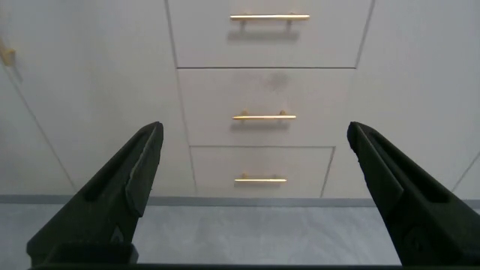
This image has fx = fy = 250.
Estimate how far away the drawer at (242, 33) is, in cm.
52.8
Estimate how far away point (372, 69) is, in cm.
55.9
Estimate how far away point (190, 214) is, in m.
0.85
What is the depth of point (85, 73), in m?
0.58
